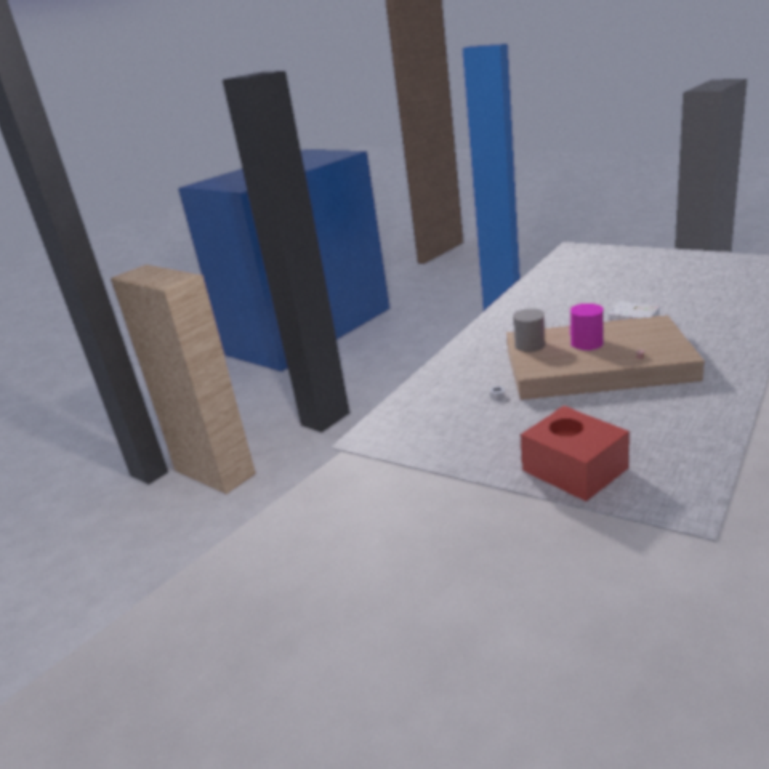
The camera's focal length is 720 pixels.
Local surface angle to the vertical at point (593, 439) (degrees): 90 deg
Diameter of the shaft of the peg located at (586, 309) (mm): 38 mm
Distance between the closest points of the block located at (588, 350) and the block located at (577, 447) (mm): 87 mm
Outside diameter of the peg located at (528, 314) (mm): 37 mm
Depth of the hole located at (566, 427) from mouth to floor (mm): 15 mm
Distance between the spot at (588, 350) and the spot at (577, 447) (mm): 219 mm
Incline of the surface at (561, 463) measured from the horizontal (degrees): 89 deg
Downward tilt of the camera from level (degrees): 28 deg
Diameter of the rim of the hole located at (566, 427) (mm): 32 mm
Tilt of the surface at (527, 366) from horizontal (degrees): 0 deg
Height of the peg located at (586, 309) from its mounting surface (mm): 43 mm
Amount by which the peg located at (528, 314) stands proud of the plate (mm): 39 mm
